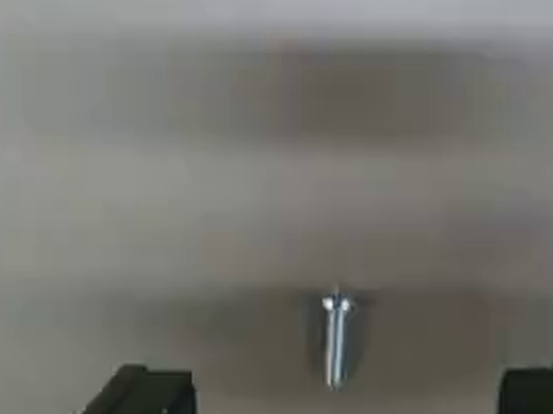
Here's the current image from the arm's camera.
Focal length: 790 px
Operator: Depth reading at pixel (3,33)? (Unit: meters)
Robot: Somewhere near 0.233 metres.
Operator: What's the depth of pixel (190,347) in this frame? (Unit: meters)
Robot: It's about 0.247 metres away.
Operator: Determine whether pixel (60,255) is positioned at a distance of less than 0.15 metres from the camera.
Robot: no
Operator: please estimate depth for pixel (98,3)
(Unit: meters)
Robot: 0.227 metres, roughly.
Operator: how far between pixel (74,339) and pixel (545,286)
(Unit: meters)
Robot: 0.141 metres
